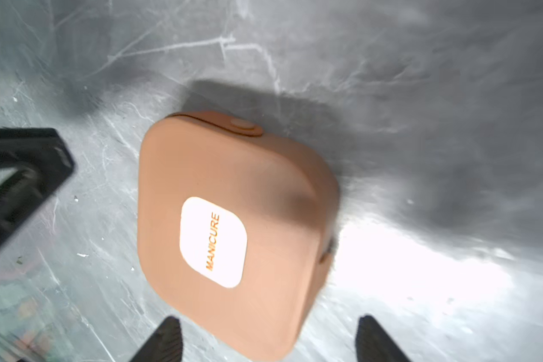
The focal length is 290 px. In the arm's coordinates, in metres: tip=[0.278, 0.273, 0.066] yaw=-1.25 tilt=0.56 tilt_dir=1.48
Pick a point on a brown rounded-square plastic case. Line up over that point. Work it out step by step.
Brown rounded-square plastic case: pixel (220, 171)
Spot straight below the gripper: (292, 282)
Error right in the picture ≈ -0.036 m
Error up in the picture ≈ 0.041 m
Picture right, in the arm's axes = (cos(yaw), sin(yaw)) = (cos(-1.25), sin(-1.25)) = (0.315, -0.949)
Picture up, in the arm's axes = (-sin(yaw), cos(yaw)) = (0.949, 0.315)
Move = error right * picture right + error up * picture up = -0.036 * (0.315, -0.949) + 0.041 * (0.949, 0.315) = (0.028, 0.047) m
New position = tip + move = (0.278, 0.273) + (0.028, 0.047) = (0.306, 0.320) m
Distance to move = sqrt(0.028^2 + 0.047^2) = 0.055 m
Lined up before the move (within 0.02 m)? 0.055 >= 0.02, so no
